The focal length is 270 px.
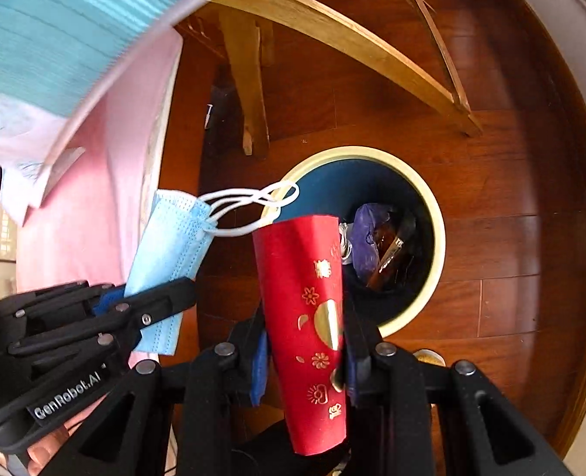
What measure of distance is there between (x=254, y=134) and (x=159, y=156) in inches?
7.76

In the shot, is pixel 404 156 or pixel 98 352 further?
pixel 404 156

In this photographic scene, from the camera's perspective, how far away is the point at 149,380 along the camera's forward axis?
68mm

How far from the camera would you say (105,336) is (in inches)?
3.74

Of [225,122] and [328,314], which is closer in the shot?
[328,314]

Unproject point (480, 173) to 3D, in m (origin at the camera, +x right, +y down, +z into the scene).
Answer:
(0.380, -0.128, 0.435)

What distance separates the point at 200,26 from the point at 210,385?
821mm

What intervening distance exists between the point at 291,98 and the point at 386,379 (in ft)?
2.340

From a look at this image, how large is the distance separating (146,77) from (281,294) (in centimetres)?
55.1

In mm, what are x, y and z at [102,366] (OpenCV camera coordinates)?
(-84, 57, 84)

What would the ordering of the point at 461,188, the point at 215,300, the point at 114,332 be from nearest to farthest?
the point at 114,332 < the point at 461,188 < the point at 215,300

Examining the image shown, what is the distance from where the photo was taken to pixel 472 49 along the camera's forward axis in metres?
0.418

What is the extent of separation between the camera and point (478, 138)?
0.432 metres

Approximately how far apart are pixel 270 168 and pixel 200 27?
0.474 metres

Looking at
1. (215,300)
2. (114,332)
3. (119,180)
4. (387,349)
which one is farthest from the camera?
(215,300)

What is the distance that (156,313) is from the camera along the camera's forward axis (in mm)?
128

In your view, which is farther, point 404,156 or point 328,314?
point 404,156

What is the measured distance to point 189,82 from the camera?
53.4 cm

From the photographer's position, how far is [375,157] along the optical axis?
0.974 ft

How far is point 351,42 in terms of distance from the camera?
231 mm

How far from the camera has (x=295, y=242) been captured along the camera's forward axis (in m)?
0.095

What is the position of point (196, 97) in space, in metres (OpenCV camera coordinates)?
(-0.242, -0.341, 0.561)

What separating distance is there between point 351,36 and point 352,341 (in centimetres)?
28.8
